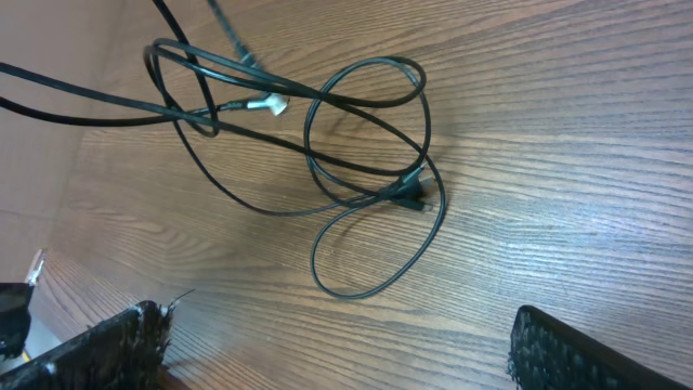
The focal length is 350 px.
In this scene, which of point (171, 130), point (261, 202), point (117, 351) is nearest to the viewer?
point (117, 351)

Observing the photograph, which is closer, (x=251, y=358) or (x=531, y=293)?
(x=531, y=293)

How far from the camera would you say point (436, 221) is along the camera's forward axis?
319mm

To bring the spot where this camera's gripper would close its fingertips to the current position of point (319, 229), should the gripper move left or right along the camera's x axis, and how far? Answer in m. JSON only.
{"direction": "left", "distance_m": 0.026}

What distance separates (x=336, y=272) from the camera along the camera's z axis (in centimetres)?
36.7

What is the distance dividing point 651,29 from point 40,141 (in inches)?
41.56

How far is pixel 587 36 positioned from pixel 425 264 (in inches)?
9.22

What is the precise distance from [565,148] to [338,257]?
22.9cm

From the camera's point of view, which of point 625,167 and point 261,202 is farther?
point 261,202

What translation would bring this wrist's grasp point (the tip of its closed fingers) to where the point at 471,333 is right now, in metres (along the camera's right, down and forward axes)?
(0.105, 0.079, 0.190)

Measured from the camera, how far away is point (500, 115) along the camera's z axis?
12.23 inches

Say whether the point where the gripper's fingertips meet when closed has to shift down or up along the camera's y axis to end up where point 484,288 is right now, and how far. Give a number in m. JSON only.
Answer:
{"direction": "down", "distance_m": 0.043}

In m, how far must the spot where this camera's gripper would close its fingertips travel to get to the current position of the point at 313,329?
0.295

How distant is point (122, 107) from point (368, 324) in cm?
72.2

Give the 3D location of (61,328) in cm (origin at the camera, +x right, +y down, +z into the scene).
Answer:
(-55.3, 26.5, 68.0)

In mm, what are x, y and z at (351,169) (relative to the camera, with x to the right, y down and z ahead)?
(9, -26, 386)

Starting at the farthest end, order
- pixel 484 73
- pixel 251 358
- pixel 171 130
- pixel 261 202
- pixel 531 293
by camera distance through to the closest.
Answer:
pixel 171 130 → pixel 261 202 → pixel 251 358 → pixel 484 73 → pixel 531 293

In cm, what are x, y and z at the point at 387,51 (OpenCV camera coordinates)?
(4.9, -16.0, 39.5)

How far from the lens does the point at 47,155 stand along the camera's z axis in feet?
2.612

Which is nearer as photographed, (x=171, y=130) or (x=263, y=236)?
(x=263, y=236)

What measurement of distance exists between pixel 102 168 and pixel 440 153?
2.370 ft

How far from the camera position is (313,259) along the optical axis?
0.386 metres

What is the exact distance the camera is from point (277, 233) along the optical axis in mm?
424

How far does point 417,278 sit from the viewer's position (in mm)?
319

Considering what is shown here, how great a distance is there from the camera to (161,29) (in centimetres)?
72.7

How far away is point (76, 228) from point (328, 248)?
66.2 centimetres

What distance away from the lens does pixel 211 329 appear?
1.474 ft
